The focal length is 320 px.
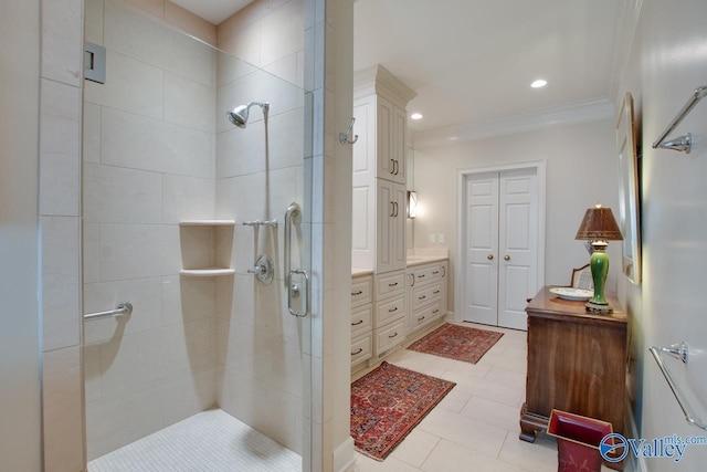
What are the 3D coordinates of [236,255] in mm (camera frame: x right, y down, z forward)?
(-707, 121, 1957)

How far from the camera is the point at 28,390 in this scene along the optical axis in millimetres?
779

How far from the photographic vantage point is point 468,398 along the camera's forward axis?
2496mm

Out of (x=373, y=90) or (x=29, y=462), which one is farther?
(x=373, y=90)

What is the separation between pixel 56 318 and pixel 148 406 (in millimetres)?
1274

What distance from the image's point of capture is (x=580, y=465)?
1.50 m

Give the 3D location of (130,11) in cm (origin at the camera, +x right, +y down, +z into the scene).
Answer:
(-105, -106, 152)

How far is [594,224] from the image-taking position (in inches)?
79.7

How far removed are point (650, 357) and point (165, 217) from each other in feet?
8.59

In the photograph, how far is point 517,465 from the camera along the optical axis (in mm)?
1773

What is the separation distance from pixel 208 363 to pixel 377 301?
1524 mm

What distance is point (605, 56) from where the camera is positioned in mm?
2742

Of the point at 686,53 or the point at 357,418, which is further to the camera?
the point at 357,418

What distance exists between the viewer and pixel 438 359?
10.6ft

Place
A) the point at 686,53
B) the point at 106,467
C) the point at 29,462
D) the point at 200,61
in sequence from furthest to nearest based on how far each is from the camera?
the point at 200,61 → the point at 106,467 → the point at 686,53 → the point at 29,462

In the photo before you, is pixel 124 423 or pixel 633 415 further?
pixel 633 415

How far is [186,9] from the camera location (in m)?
2.16

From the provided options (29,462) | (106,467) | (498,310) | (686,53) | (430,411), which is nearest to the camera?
(29,462)

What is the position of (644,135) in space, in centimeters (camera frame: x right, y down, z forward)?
(156, -54, 173)

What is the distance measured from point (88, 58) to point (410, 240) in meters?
4.16

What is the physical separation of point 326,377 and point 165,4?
247 cm

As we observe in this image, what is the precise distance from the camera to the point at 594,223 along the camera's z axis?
6.64 feet

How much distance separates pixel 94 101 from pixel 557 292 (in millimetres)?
2997
